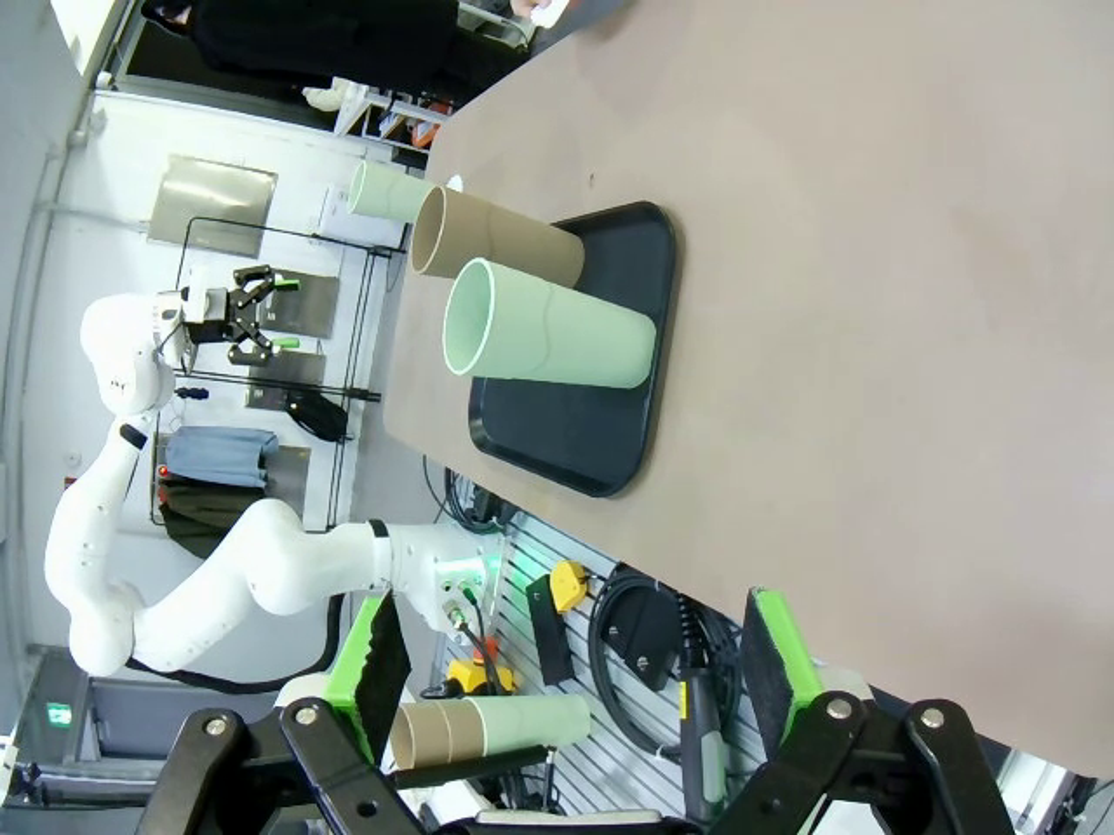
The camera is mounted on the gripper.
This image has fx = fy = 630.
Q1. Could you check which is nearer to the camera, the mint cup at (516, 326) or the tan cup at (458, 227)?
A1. the mint cup

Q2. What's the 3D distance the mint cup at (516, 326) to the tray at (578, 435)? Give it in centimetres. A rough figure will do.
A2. 19cm

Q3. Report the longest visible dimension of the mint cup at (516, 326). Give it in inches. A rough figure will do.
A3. 7in

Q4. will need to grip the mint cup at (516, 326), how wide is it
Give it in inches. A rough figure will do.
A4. 3in

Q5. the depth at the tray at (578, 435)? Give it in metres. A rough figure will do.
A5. 0.60m

